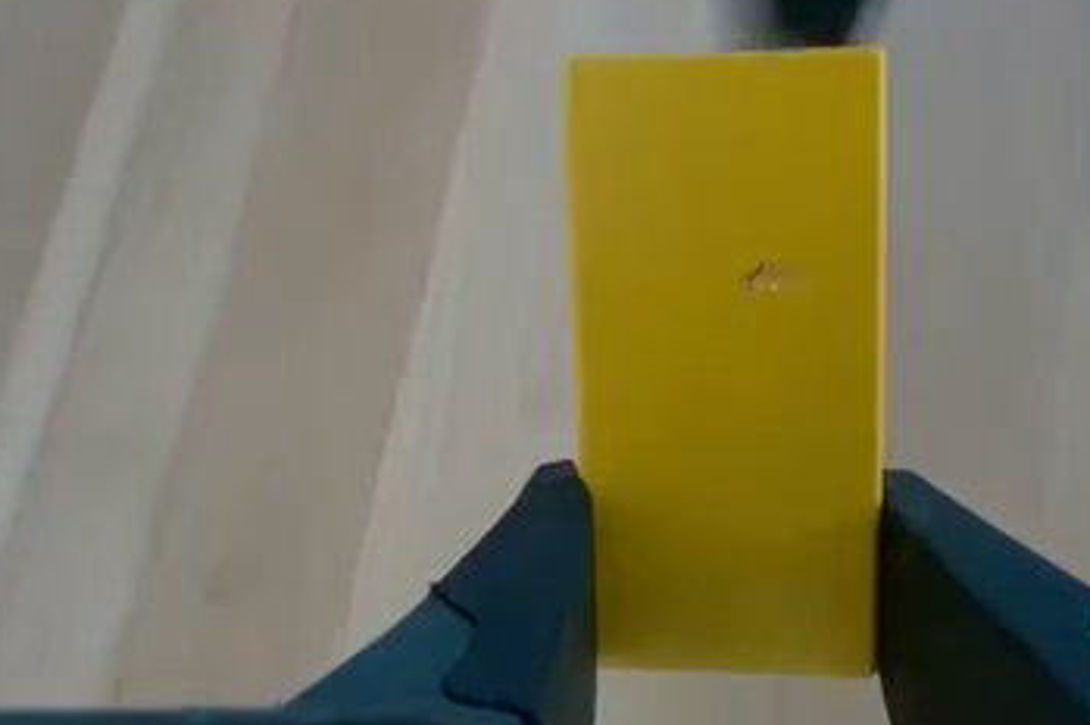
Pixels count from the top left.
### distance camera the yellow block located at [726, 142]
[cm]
9 centimeters

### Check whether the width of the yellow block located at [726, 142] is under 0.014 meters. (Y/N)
N

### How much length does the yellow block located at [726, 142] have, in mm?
58 millimeters

